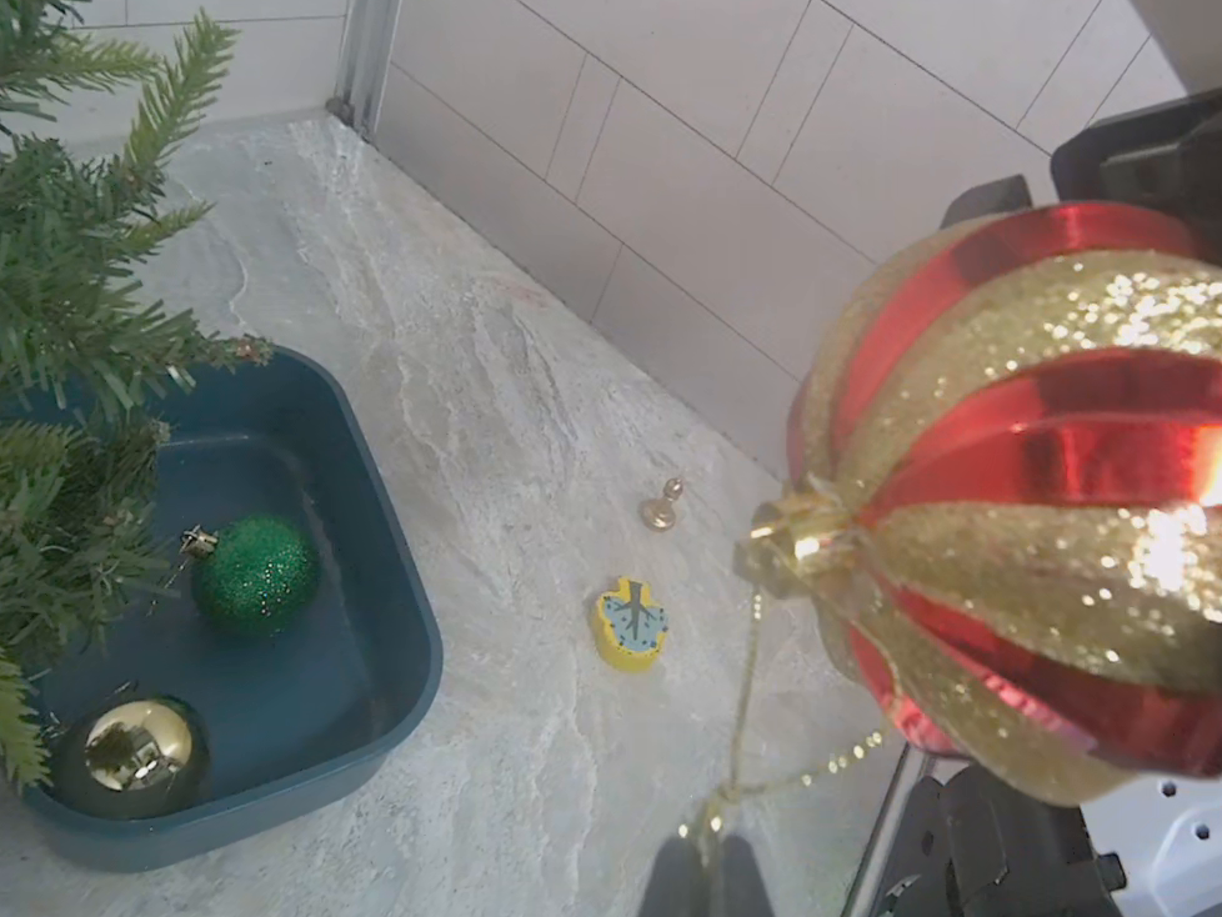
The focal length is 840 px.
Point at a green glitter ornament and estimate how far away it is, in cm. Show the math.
Position in the image: (255, 577)
Edges: (242, 519), (269, 633)
Size in pixels = sqrt((269 - 242)^2 + (633 - 519)^2) = 117 px
True size: about 5.4 cm
Distance = focal length * true size / size in pixels = 840 * 5.4 / 117 = 38.8 cm
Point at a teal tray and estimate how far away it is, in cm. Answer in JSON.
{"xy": [374, 636], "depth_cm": 43.8}
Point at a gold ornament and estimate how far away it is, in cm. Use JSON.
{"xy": [138, 750], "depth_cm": 33.0}
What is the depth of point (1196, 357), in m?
0.095
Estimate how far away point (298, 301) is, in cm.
59.2
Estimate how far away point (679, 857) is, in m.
0.088
